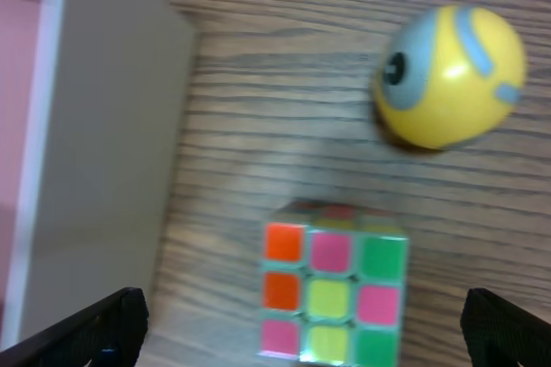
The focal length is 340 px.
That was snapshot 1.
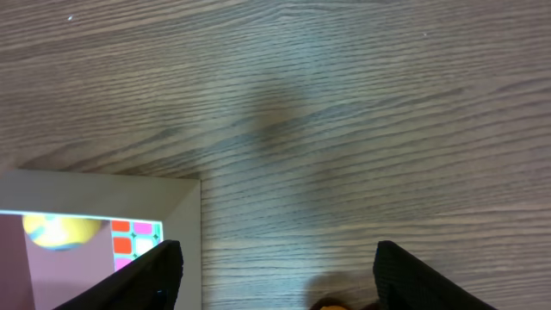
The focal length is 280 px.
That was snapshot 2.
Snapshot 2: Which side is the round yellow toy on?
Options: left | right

left

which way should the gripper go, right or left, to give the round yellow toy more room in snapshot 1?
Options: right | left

left

